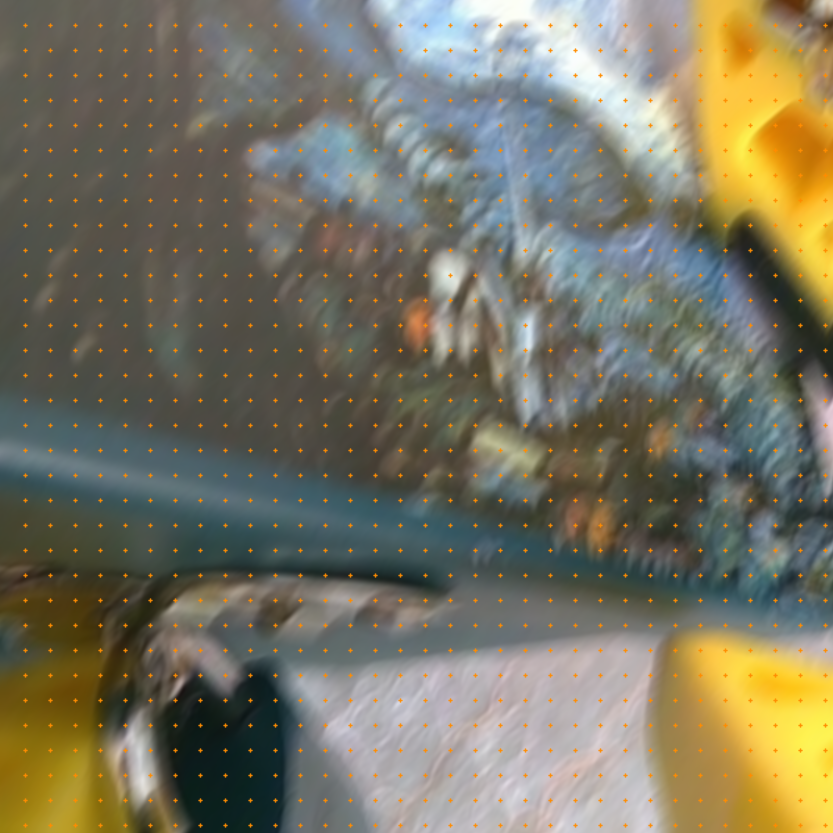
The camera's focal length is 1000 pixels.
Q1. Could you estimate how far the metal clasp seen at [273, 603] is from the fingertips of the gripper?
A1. 0.032 m

